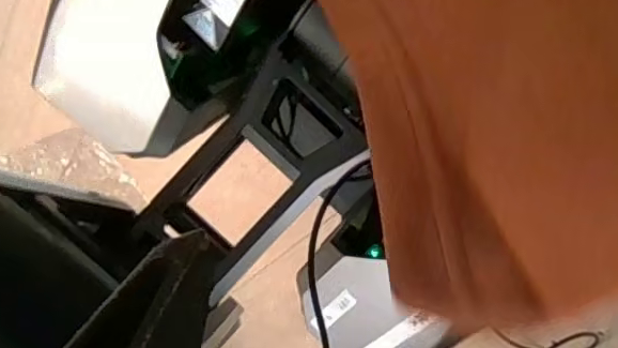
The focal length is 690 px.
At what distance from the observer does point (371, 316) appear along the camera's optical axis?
0.755m

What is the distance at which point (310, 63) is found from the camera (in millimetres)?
705

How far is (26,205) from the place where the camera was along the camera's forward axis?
1.476ft

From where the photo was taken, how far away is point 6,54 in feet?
4.359

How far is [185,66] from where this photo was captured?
76.3 cm

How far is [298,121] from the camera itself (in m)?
0.735

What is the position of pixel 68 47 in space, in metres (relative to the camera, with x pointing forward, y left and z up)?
(0.815, 0.256, 0.133)

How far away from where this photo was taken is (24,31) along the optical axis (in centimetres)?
127.5

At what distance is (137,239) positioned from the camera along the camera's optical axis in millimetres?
647

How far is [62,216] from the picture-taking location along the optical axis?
0.477 m
